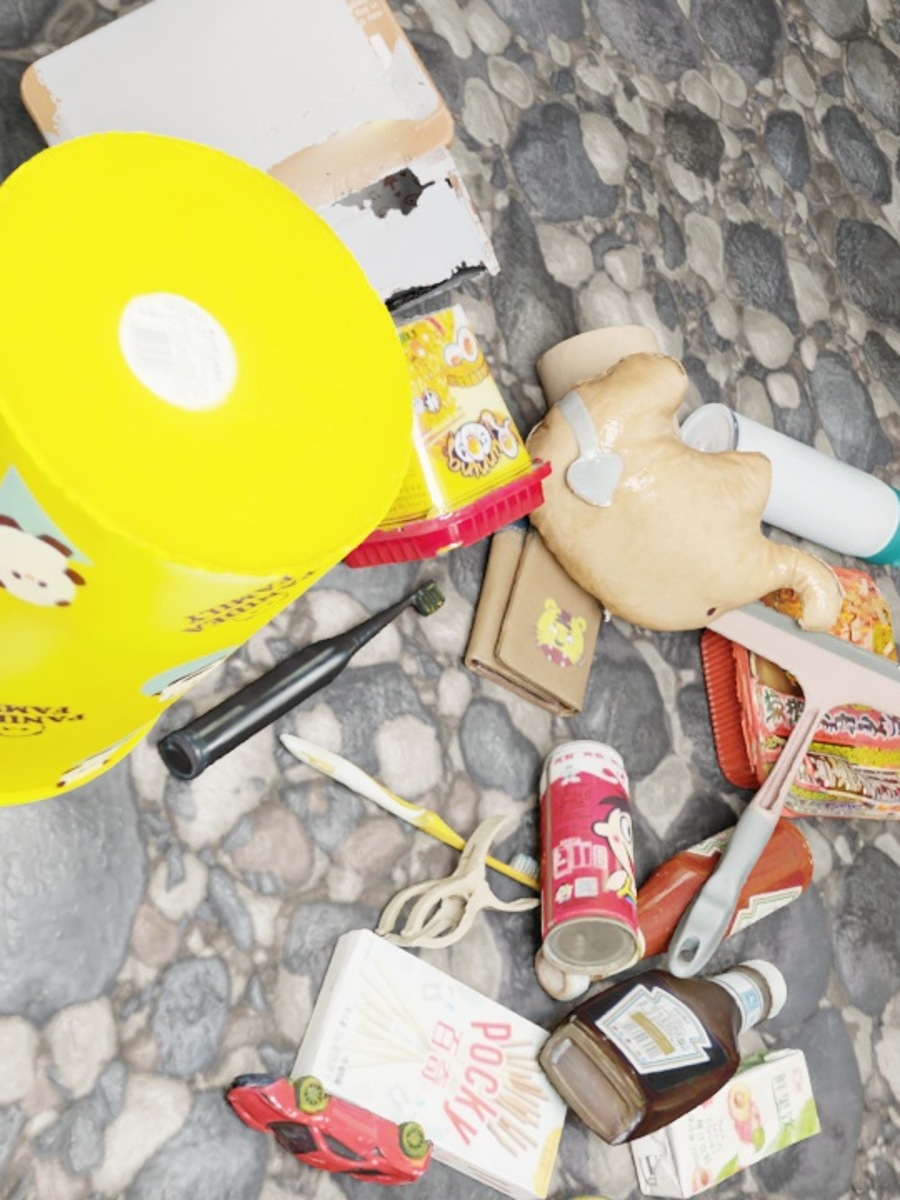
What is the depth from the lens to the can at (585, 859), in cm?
88.1
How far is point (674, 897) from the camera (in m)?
0.904
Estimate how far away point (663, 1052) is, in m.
0.858
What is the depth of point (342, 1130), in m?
0.727
